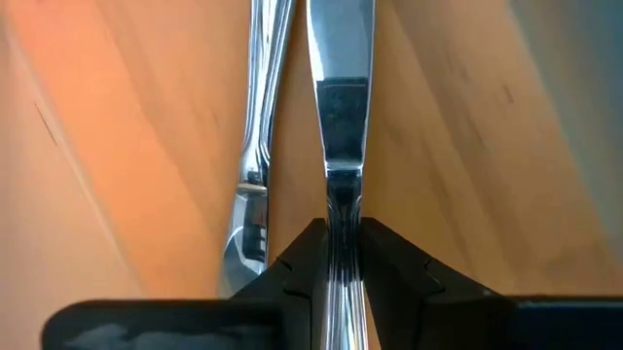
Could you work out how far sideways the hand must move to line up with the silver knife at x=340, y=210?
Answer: 0.3cm left
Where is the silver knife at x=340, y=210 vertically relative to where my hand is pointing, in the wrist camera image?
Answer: 0.9cm up
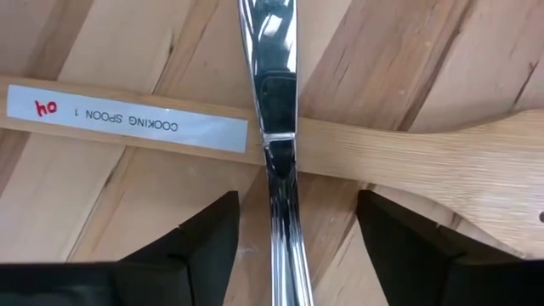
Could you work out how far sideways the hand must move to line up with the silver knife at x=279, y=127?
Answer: 1.0cm left
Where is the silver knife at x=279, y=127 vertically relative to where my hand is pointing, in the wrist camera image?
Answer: 3.0cm up
